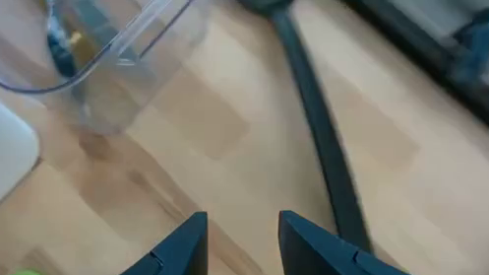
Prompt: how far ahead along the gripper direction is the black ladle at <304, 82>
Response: Around 17.8 centimeters.

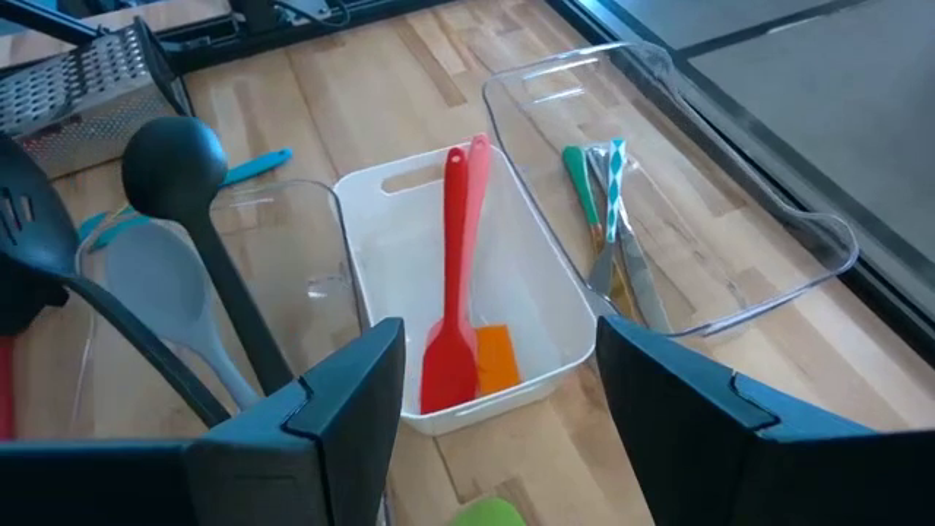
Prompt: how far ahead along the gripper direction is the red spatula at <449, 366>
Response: Around 19.9 centimeters.

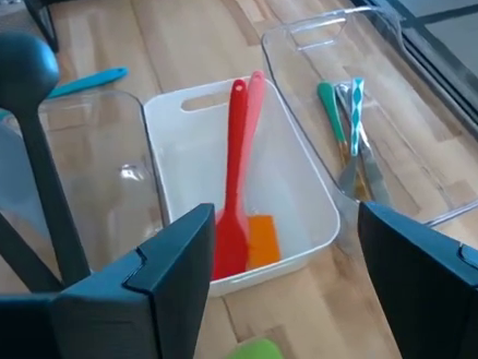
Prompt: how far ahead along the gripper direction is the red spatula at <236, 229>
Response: Around 20.3 centimeters.

